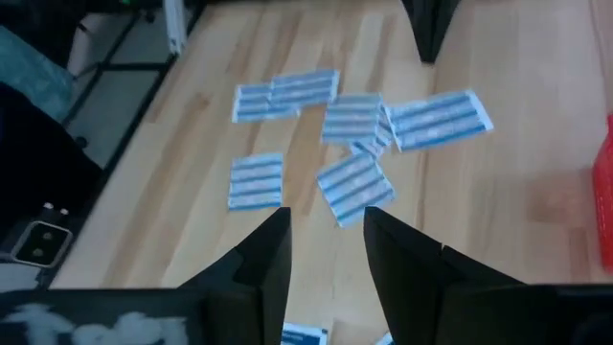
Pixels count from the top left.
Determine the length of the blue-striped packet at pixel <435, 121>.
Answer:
8.9 centimetres or so.
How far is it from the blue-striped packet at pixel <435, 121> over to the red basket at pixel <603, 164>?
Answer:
Somewhere around 13.1 centimetres.
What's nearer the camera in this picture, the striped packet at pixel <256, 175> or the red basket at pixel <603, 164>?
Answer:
Going with the red basket.
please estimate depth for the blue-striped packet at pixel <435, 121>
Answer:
About 31.3 centimetres from the camera.
